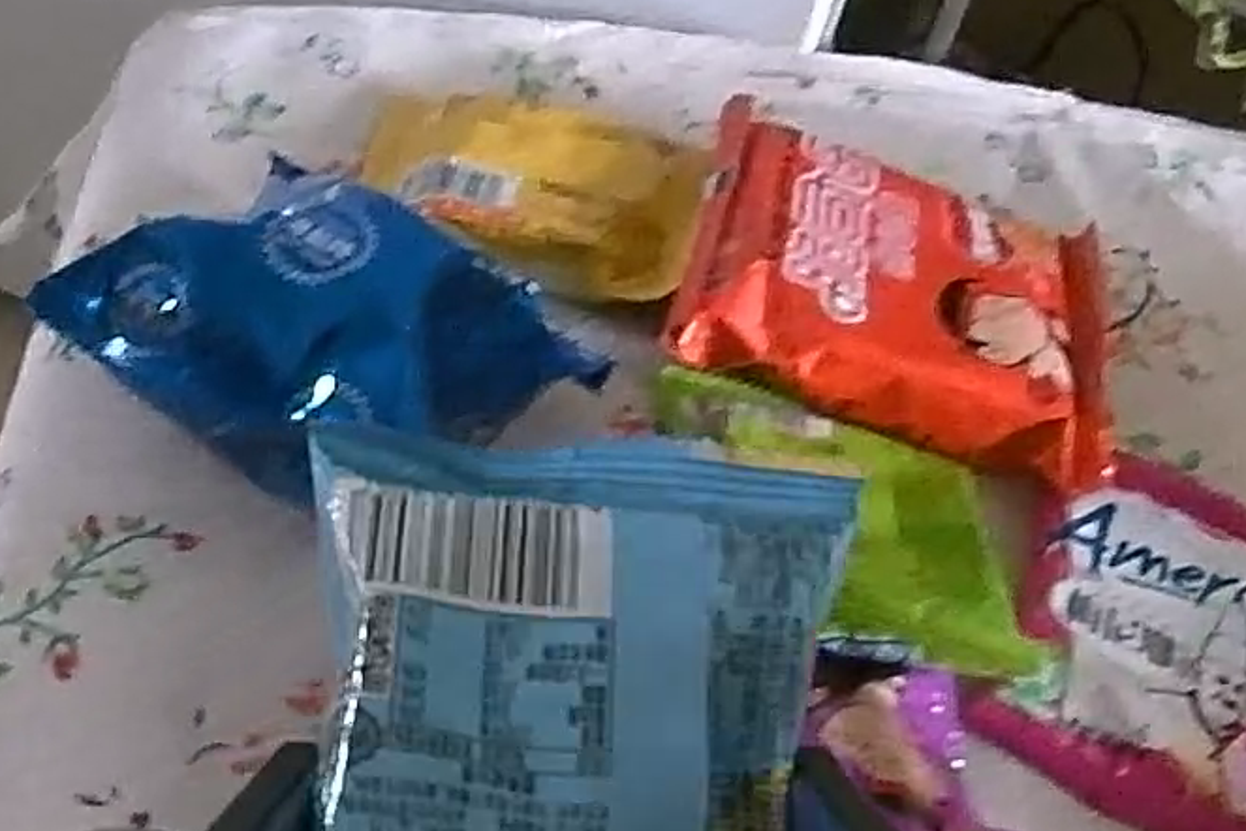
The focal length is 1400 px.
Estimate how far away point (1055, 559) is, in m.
0.273
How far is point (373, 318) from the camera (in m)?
0.233
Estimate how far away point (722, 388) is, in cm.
30.2
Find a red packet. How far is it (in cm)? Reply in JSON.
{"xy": [882, 297], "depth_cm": 29.5}
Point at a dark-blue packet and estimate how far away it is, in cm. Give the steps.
Pixel: (329, 307)
Edge pixels: (226, 459), (411, 210)
Size in the image = sqrt((411 - 226)**2 + (459 - 210)**2) = 310 px
Physical size ~ 5.5 cm
Distance from the camera = focal length * physical size / size in the image = 1400 * 5.5 / 310 = 24.8 cm
